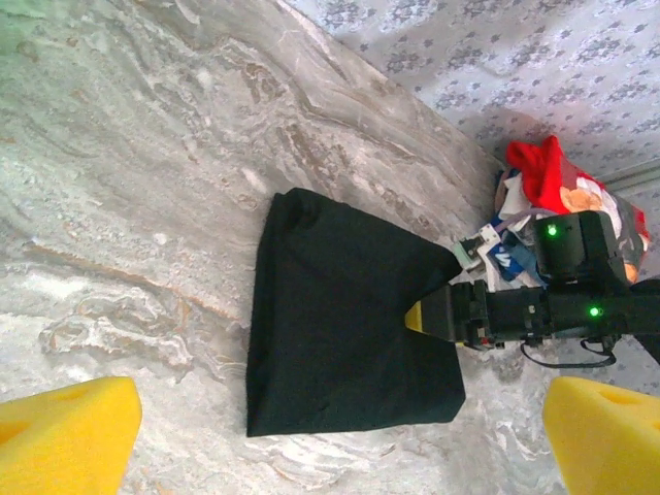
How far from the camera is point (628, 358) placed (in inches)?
28.67

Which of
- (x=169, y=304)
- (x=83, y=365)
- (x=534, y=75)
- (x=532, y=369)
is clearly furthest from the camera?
(x=532, y=369)

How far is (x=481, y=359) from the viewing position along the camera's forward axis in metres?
0.594

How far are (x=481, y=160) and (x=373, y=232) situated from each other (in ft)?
1.279

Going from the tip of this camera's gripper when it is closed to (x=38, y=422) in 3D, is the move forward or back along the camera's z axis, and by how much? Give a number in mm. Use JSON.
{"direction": "back", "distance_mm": 24}

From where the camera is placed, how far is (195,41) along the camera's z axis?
397mm

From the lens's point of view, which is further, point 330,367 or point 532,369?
point 532,369

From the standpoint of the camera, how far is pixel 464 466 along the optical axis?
1.690 ft

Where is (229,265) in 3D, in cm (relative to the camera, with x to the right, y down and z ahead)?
(-9.6, 1.6, 36.7)

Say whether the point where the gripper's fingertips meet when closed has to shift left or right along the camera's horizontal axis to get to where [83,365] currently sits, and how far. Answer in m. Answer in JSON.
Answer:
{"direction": "left", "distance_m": 0.176}

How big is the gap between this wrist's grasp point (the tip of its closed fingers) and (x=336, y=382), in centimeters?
31.4

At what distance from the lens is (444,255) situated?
0.503 m

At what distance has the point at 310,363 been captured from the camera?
0.386 metres

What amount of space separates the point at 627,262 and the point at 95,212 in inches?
28.75

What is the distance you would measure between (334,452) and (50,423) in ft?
1.213

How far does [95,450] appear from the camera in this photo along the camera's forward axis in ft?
0.259

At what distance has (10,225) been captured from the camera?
0.883 ft

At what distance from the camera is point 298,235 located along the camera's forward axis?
15.98 inches

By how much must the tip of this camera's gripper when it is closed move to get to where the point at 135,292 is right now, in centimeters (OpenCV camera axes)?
(-15.5, -0.1, 21.8)

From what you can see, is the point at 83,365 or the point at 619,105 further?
the point at 619,105

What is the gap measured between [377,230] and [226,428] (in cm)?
25.1

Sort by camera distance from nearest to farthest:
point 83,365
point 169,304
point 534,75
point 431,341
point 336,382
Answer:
1. point 83,365
2. point 169,304
3. point 336,382
4. point 431,341
5. point 534,75

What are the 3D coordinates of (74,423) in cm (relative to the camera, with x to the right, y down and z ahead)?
(-4.7, 3.2, 7.3)

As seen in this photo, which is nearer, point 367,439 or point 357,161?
point 367,439

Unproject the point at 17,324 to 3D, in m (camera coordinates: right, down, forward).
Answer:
(-0.206, 0.049, 0.259)

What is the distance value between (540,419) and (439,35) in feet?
2.022

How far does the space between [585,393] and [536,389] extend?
0.702 m
